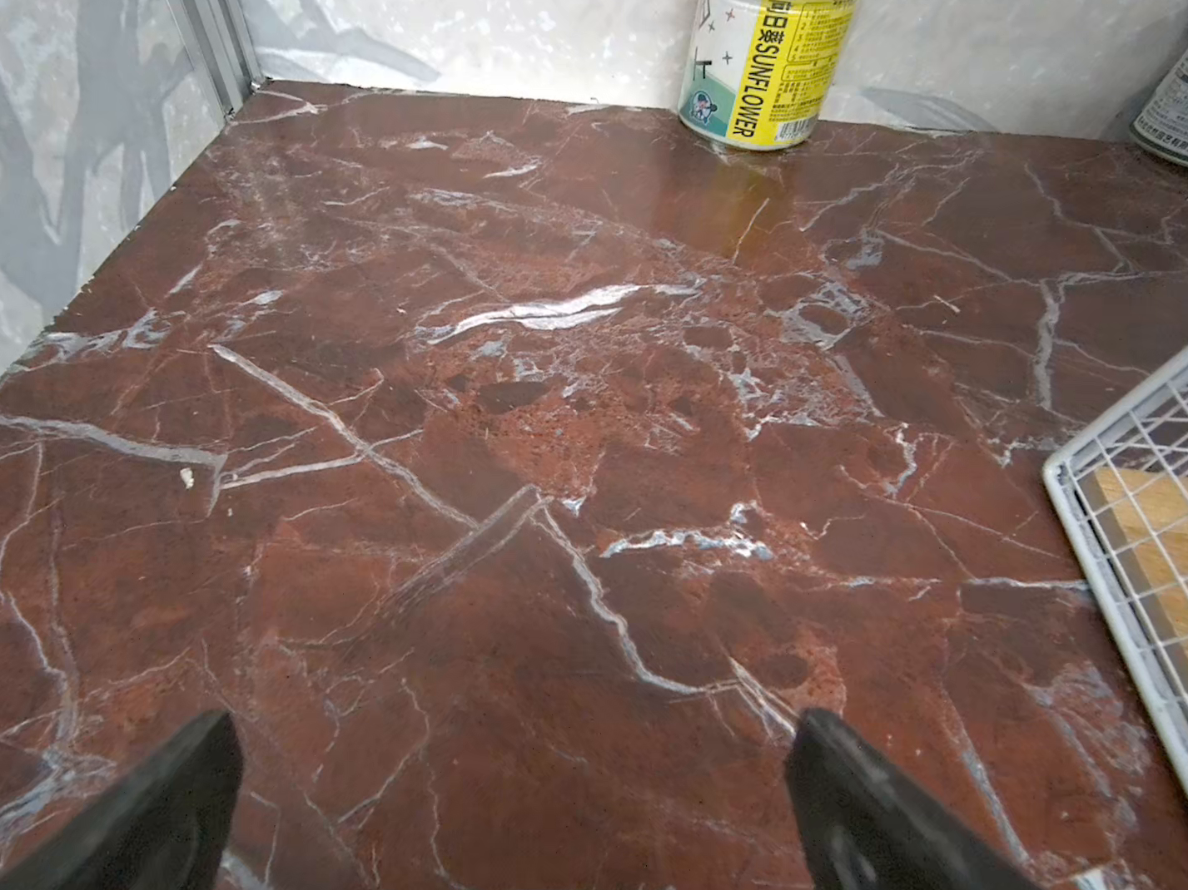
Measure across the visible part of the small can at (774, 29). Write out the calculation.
True span: about 7.8 cm
Opposite edges: (694, 13), (842, 44)
Span in the image = sqrt((842 - 694)^2 + (44 - 13)^2) = 151 px
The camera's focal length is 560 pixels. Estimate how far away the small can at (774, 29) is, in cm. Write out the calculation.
Depth = focal length * true span / span in the image = 560 * 7.8 / 151 = 28.9 cm
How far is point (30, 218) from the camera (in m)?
0.288
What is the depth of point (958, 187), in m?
0.305
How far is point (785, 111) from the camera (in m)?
0.310
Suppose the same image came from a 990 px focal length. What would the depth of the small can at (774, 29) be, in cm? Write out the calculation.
Depth = focal length * true span / span in the image = 990 * 7.8 / 151 = 51.1 cm
